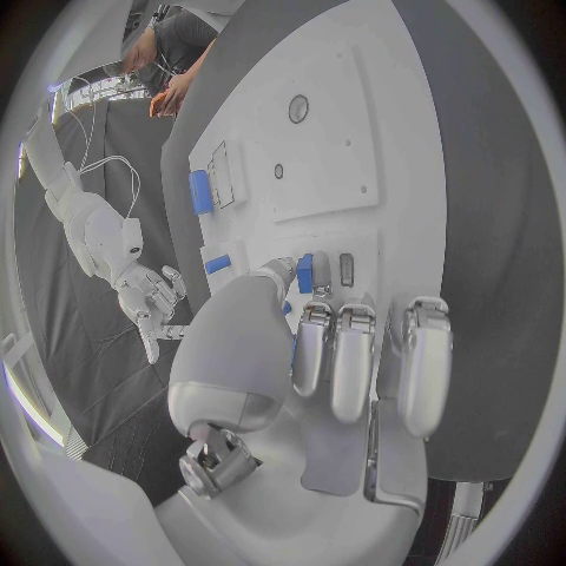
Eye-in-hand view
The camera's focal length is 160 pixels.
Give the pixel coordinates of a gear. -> not in this picture
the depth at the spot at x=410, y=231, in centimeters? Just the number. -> 9.5
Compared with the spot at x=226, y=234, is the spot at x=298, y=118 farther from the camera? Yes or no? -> no
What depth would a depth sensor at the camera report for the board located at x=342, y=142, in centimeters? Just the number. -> 9.9
